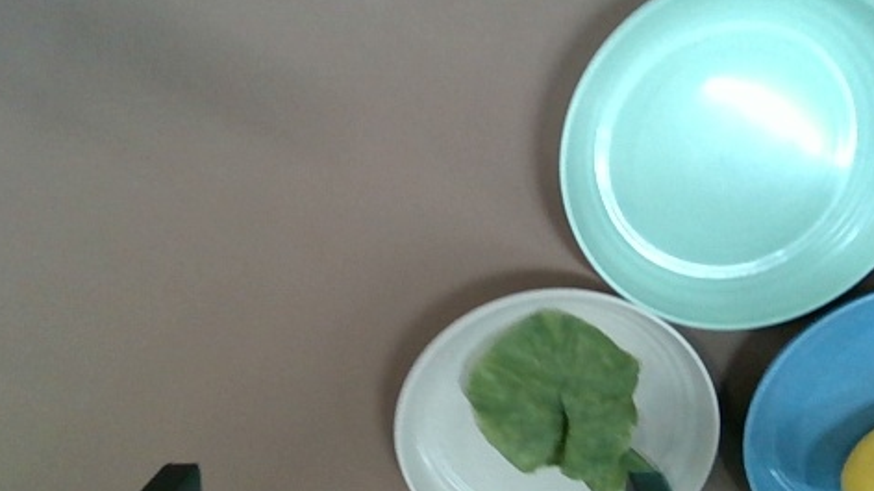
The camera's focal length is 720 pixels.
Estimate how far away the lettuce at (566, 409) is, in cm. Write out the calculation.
Actual size ≈ 9.9 cm
Edge pixels: (520, 469), (617, 345)
Size in pixels = √((617 - 520)² + (469 - 345)²) = 157 px
Depth = focal length · actual size / size in pixels = 720 · 9.9 / 157 = 45.4 cm
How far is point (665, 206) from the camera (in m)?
0.412
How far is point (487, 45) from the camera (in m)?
0.392
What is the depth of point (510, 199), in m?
0.419
